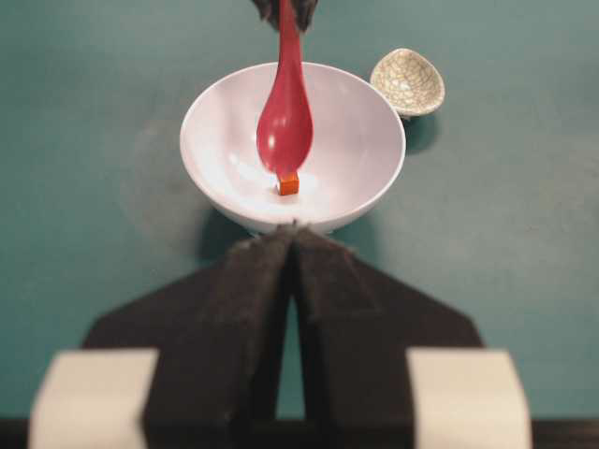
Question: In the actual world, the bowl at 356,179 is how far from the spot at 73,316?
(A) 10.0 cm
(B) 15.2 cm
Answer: B

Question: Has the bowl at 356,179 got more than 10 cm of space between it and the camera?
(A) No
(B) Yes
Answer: B

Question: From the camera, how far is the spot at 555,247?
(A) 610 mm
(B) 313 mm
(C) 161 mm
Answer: B

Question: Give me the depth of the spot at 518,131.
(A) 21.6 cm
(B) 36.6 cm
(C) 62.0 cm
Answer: B

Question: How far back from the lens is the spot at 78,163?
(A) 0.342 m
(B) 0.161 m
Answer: A

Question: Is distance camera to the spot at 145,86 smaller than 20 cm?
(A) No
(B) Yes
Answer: A

